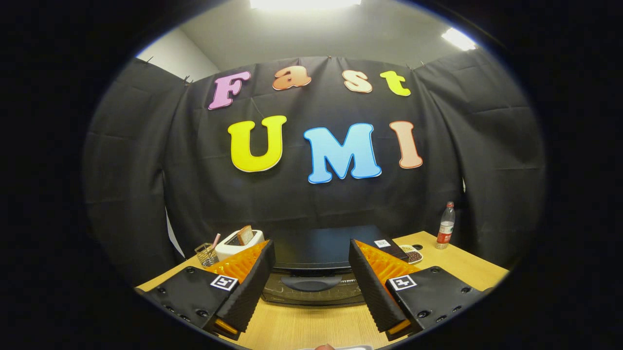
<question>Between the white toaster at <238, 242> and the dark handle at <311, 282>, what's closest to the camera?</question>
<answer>dark handle</answer>
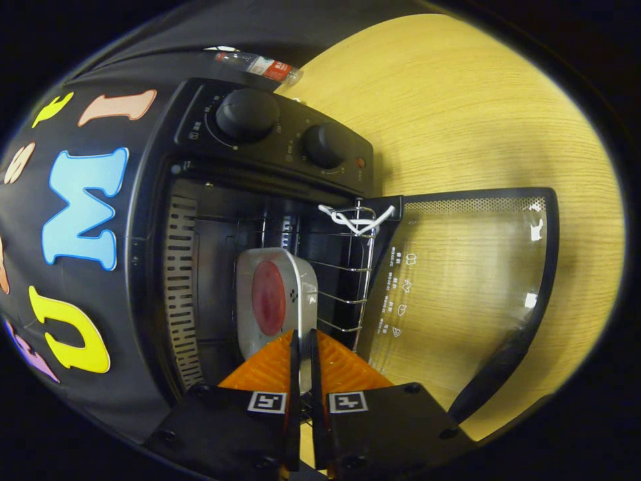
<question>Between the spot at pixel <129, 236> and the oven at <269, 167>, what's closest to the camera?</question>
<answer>spot at pixel <129, 236></answer>
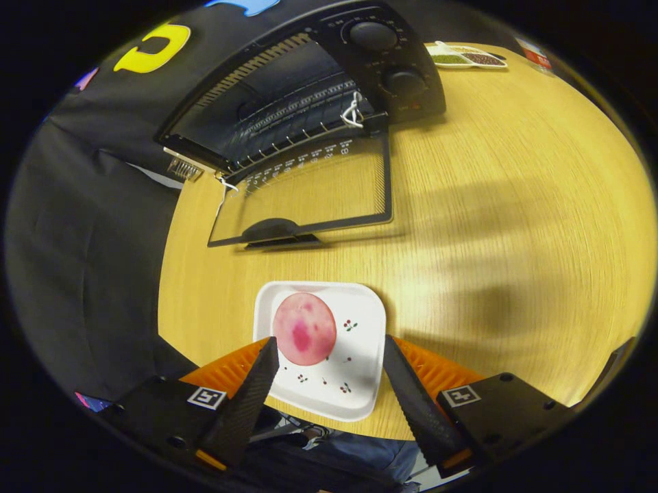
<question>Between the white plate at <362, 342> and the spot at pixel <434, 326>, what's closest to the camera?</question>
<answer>spot at pixel <434, 326></answer>
